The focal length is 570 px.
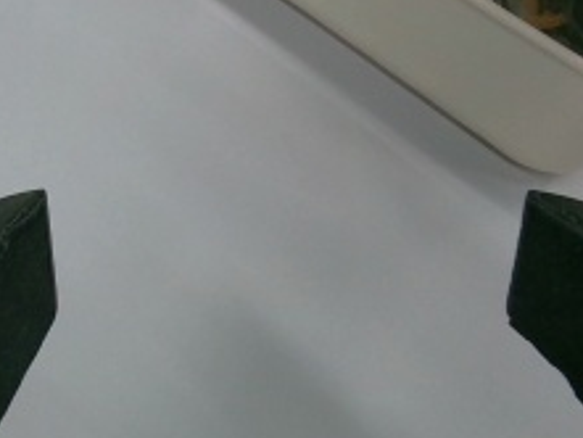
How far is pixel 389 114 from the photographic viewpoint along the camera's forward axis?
0.663 feet

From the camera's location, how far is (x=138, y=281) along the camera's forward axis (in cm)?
15.0

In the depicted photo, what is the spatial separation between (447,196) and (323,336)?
0.07 m

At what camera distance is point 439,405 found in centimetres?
15.5

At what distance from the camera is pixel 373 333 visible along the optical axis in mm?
159

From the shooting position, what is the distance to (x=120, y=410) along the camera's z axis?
13.3cm

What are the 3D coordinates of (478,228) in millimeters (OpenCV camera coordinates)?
(58, 3, 187)

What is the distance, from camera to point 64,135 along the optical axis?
0.544 ft

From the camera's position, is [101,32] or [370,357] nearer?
[370,357]

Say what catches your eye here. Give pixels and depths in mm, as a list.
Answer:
- cream tub (412, 25): 182 mm

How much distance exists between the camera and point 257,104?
190mm

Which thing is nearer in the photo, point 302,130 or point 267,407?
point 267,407

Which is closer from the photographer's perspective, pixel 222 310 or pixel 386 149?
pixel 222 310

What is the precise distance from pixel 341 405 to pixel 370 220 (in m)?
0.06

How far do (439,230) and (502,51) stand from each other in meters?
0.06

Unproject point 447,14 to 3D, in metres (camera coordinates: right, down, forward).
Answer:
(0.046, -0.061, 0.172)

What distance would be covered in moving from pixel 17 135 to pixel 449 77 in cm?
13.7

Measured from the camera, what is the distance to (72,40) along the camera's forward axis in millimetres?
185
